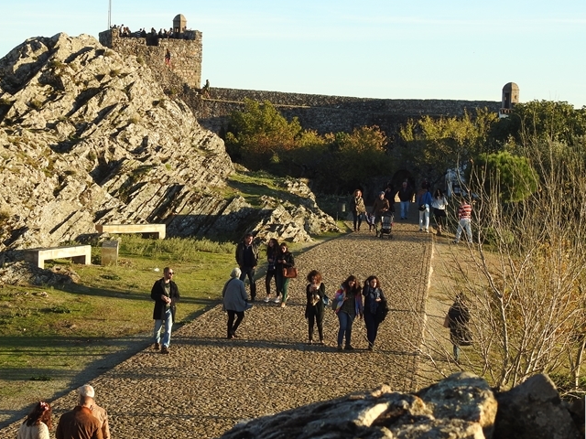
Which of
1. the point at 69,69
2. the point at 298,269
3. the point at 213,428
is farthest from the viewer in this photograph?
the point at 69,69

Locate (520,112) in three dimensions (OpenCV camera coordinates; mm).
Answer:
(11561, -5420, 47352)

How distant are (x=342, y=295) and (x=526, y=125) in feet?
99.9

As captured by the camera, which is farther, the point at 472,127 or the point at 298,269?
the point at 472,127

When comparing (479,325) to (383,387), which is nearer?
(383,387)

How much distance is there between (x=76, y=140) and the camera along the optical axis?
36.1m

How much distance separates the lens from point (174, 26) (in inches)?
2362

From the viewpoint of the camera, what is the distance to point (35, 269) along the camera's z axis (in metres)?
23.7

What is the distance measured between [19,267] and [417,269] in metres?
10.9

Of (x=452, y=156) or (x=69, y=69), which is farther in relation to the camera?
(x=452, y=156)

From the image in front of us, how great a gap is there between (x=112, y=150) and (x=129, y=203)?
3.42m

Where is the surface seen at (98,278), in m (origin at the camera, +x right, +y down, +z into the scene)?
(-5.13, 1.56, 24.81)

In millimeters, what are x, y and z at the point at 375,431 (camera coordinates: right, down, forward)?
(490, 1253, 5545)

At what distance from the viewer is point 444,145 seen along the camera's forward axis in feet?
163

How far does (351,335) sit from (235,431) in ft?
39.6

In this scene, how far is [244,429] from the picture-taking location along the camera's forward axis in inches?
248

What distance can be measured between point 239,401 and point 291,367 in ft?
7.58

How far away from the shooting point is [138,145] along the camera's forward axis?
126ft

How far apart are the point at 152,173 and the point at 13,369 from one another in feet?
66.4

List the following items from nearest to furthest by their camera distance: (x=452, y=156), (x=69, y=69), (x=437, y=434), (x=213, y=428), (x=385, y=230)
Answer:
1. (x=437, y=434)
2. (x=213, y=428)
3. (x=385, y=230)
4. (x=69, y=69)
5. (x=452, y=156)

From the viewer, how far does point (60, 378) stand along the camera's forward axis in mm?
16075

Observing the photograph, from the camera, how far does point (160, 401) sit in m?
14.0

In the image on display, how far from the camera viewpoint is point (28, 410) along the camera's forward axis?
14375mm
